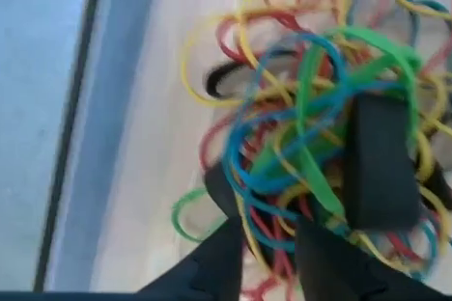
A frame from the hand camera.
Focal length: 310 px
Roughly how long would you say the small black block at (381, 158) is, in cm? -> roughly 4.1 centimeters
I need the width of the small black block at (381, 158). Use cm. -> roughly 2.0 centimeters
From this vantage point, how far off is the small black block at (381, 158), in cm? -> roughly 9.3 centimeters
